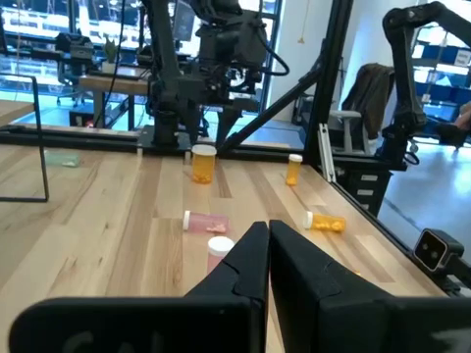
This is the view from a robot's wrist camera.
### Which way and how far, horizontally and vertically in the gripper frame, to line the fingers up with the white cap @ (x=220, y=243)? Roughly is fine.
left by 29mm, down by 116mm

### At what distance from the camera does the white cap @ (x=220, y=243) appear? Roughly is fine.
approximately 322mm

